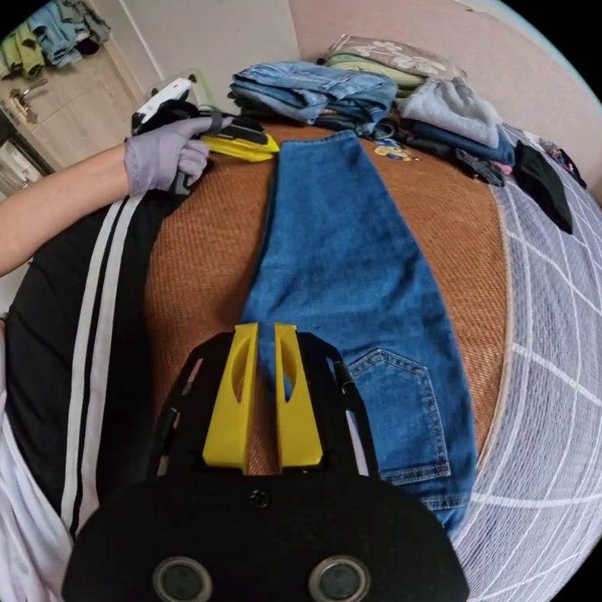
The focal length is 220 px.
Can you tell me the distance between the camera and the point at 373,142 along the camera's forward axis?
45.2 centimetres

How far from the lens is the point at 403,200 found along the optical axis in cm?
36.8

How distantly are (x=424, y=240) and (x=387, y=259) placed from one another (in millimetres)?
93

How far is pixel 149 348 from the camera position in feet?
0.971

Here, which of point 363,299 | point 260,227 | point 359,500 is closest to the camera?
point 359,500

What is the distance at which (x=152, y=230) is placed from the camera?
358 millimetres

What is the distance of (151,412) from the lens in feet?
0.825

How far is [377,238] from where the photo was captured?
0.328 m

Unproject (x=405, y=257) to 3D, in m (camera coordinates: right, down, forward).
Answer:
(0.155, -0.066, 0.309)

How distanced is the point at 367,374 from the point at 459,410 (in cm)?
13.6

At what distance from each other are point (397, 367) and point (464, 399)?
4.17 inches

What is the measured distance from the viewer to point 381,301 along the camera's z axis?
0.283 m

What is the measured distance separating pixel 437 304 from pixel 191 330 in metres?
0.358

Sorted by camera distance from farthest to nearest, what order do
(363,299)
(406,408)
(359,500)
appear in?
(363,299) → (406,408) → (359,500)

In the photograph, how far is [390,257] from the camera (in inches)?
12.23

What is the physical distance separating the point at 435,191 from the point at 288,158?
0.305 metres

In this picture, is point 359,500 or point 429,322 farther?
point 429,322

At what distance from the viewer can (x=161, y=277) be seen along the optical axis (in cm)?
34.8

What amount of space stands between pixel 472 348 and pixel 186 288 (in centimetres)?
45.3

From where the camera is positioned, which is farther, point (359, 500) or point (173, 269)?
point (173, 269)

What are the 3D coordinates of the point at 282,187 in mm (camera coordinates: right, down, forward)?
(-30, -212, 383)

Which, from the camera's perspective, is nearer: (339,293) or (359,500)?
(359,500)

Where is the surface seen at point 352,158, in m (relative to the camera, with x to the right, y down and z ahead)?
(0.114, -0.303, 0.413)
